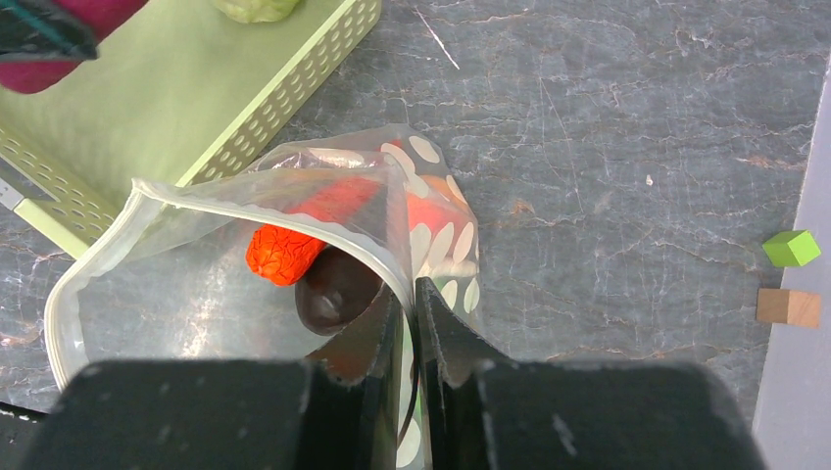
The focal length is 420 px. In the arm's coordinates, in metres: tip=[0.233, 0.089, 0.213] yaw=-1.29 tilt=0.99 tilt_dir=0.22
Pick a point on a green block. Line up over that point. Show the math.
Green block: at (792, 249)
Going straight down, the gripper lands at: (408, 284)
Error right in the picture ≈ 0.351 m
Error up in the picture ≈ 0.027 m
Picture right, in the arm's axes = (cos(yaw), sin(yaw)) = (cos(-1.29), sin(-1.29)) = (0.277, -0.961)
Picture up, in the arm's axes = (-sin(yaw), cos(yaw)) = (0.961, 0.277)
Move = error right × picture right + error up × picture up = 0.351 × (0.277, -0.961) + 0.027 × (0.961, 0.277) = (0.123, -0.330) m
Goal = tip + move = (0.233, 0.089) + (0.123, -0.330) = (0.356, -0.241) m
Length of the move = √(0.123² + (-0.330)²) = 0.352 m
Lined up already (within 0.02 m)? 0.352 ≥ 0.02, so no
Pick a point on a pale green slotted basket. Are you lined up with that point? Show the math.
Pale green slotted basket: at (166, 113)
Going straight down, the gripper lands at: (408, 284)
Error right in the picture ≈ -0.182 m
Error up in the picture ≈ 0.136 m
Picture right, in the arm's axes = (cos(yaw), sin(yaw)) = (cos(-1.29), sin(-1.29)) = (0.277, -0.961)
Picture up, in the arm's axes = (-sin(yaw), cos(yaw)) = (0.961, 0.277)
Move = error right × picture right + error up × picture up = -0.182 × (0.277, -0.961) + 0.136 × (0.961, 0.277) = (0.080, 0.213) m
Goal = tip + move = (0.233, 0.089) + (0.080, 0.213) = (0.313, 0.302) m
Length of the move = √(0.080² + 0.213²) = 0.228 m
Lined up (within 0.02 m)? 0.228 ≥ 0.02, so no
